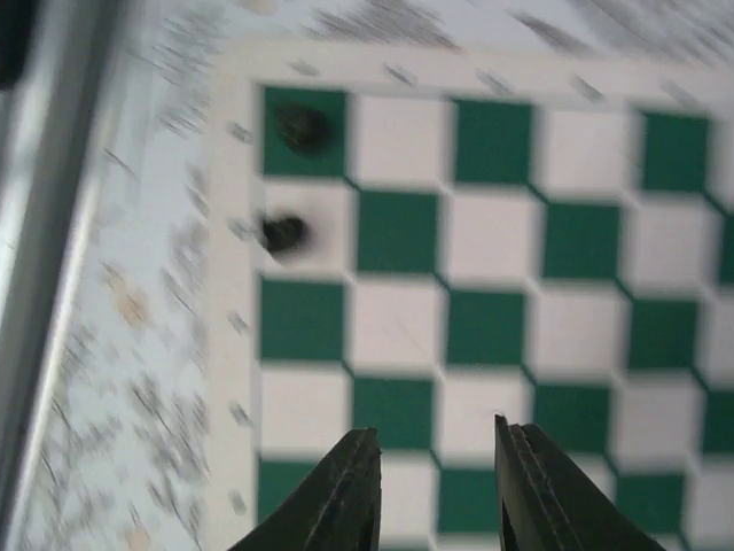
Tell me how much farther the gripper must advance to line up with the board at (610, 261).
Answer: about 11.6 cm
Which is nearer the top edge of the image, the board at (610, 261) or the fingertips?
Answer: the board at (610, 261)
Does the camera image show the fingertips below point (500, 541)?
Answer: no
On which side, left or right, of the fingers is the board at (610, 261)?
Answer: right
